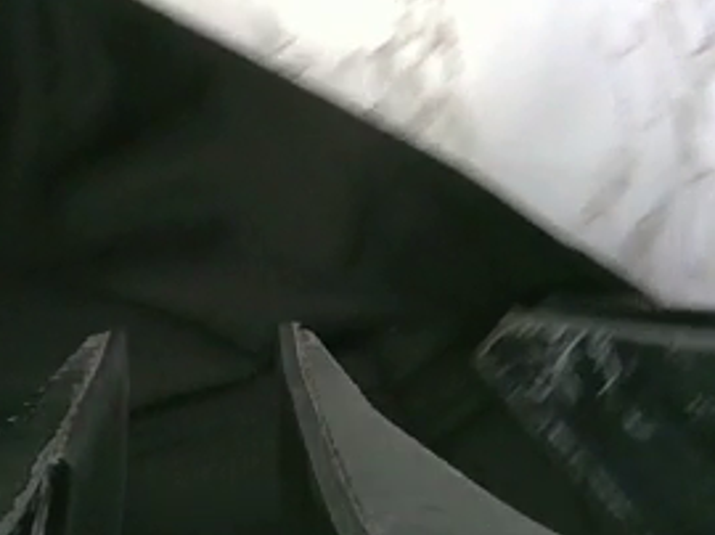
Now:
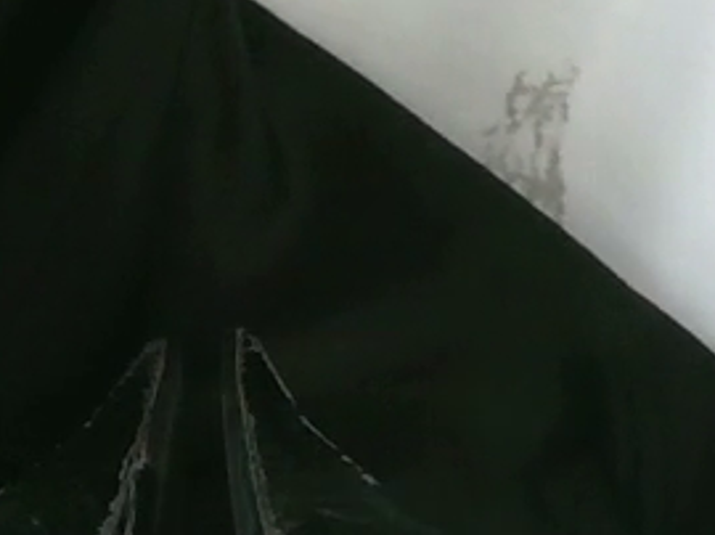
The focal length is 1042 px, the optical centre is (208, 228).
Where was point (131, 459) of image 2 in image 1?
on the gripper
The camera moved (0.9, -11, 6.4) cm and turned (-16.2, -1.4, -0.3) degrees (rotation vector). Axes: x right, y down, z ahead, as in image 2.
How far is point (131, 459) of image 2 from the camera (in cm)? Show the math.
In image 1: it moves with the camera, so can't triangulate
Depth by eye ≈ 9.9 cm
